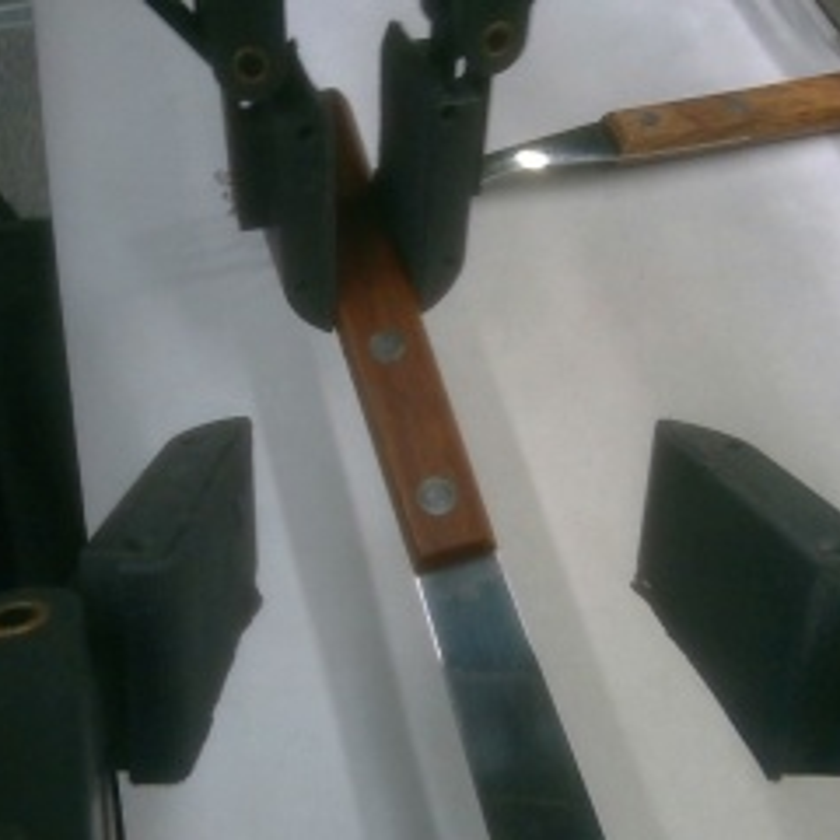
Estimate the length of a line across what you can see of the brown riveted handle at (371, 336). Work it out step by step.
True size ≈ 1.4 cm
Endpoints: (344, 345), (421, 320)
Size in pixels = √((421 - 344)² + (345 - 320)²) = 81 px
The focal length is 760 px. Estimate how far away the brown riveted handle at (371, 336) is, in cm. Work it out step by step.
Distance from the camera = focal length × true size / size in pixels = 760 × 1.4 / 81 = 13.1 cm
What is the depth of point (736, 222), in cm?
20.5
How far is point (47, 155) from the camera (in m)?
0.201
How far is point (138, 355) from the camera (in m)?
0.178
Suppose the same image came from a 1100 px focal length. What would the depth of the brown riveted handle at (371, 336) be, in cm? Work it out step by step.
Distance from the camera = focal length × true size / size in pixels = 1100 × 1.4 / 81 = 19.0 cm
